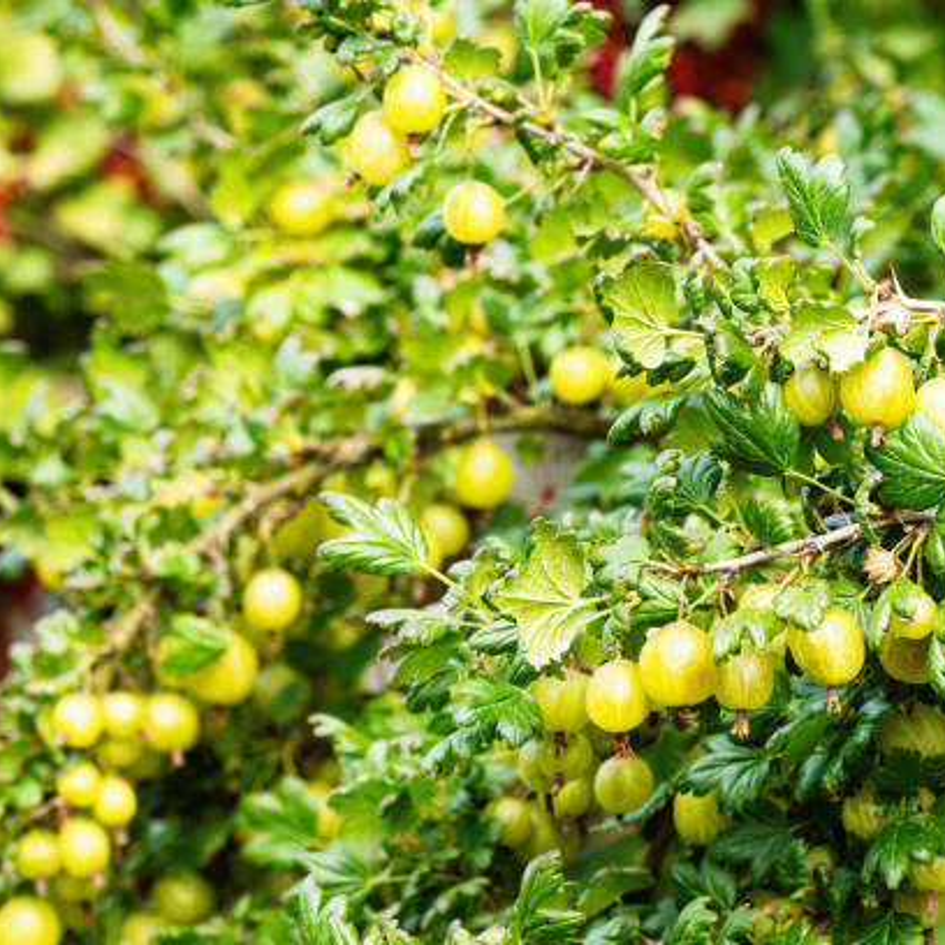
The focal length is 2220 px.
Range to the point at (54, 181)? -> 132 cm
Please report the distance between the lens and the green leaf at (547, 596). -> 54 cm
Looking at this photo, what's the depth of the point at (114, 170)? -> 133 cm
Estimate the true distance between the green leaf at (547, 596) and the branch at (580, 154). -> 14 cm
